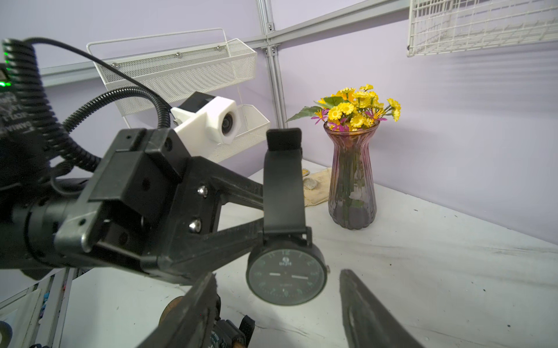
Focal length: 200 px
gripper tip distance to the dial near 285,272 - 0.8 cm
